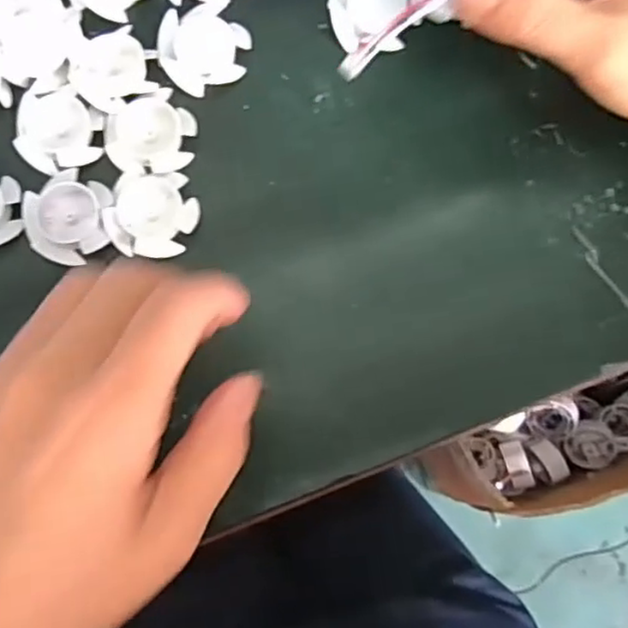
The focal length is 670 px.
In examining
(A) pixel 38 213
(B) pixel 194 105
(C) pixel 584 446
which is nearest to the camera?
(A) pixel 38 213

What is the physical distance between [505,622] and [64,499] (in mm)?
397

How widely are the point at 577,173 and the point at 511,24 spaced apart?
0.286 ft

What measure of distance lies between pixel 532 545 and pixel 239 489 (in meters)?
0.870

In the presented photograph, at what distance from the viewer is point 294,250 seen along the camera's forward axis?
0.297 meters

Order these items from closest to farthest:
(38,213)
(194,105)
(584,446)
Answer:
1. (38,213)
2. (194,105)
3. (584,446)

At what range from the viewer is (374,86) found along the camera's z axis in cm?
31.7

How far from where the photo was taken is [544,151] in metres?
0.319

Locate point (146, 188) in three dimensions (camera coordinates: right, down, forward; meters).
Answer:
(-0.076, -0.056, 0.284)

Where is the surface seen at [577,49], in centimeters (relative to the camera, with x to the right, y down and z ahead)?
(8.8, -9.4, 25.7)

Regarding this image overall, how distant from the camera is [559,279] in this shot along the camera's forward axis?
0.312 meters

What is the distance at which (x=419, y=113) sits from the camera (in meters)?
0.316

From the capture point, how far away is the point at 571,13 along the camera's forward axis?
0.827 ft

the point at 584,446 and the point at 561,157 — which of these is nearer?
the point at 561,157

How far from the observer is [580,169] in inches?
12.59

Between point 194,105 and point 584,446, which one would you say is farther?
point 584,446

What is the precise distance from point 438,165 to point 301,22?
94 millimetres

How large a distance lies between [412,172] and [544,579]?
88.4 cm

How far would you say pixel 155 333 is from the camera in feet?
0.589

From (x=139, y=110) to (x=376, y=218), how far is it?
0.382 ft

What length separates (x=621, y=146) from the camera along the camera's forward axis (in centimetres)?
32.2

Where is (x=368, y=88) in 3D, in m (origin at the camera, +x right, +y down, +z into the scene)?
(0.021, -0.105, 0.316)
